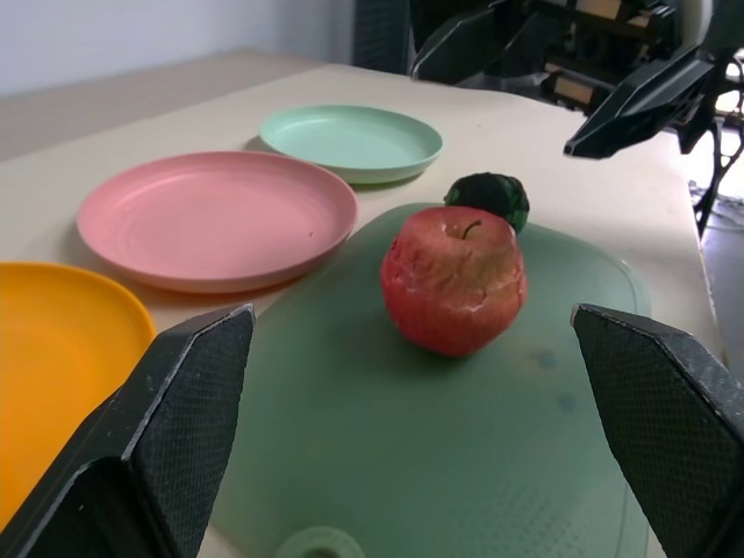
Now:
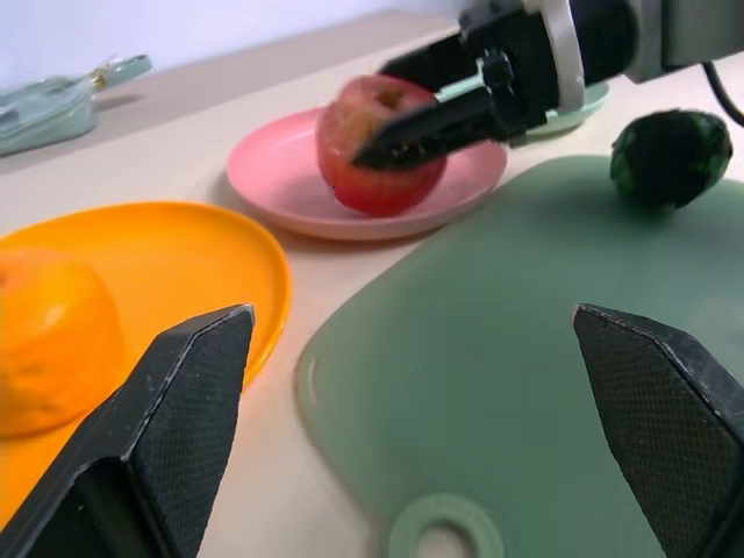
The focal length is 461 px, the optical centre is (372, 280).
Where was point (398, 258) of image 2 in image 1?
[262, 308]
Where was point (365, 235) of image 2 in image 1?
[229, 288]
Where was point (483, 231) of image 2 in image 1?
[340, 278]
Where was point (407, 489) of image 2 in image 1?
[284, 530]
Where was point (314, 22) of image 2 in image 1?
[163, 61]
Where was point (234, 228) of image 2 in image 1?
[88, 288]
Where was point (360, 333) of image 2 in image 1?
hidden
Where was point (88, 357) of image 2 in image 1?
out of view
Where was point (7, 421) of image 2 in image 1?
out of view
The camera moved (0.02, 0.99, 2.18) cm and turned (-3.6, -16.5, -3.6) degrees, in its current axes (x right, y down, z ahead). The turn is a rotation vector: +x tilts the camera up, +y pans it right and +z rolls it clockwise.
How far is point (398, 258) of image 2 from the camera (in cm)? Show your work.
In image 1: (262, 308)
Lens distortion: small
Without the rotation = (262, 308) rotated by (3.6, 16.5, 3.6) degrees = (396, 276)
Parallax in y = 276 − 258 = 18 px
Pixels from centre = 276 − 280 = -4 px
Depth = (focal length × move down − pixels from centre × move ahead) / parallax = (461 × 0.99 − (-4) × 2.18) / 18 = (456.39 − (-8.72)) / 18 = 465.11 / 18 = 25.8 cm
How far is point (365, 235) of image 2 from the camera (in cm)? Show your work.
In image 1: (229, 288)
Lens distortion: small
Without the rotation = (229, 288) rotated by (3.6, 16.5, 3.6) degrees = (367, 255)
Parallax in y = 255 − 235 = 20 px
Pixels from centre = 255 − 280 = -25 px
Depth = (focal length × move down − pixels from centre × move ahead) / parallax = (461 × 0.99 − (-25) × 2.18) / 20 = (456.39 − (-54.5)) / 20 = 510.89 / 20 = 25.5 cm
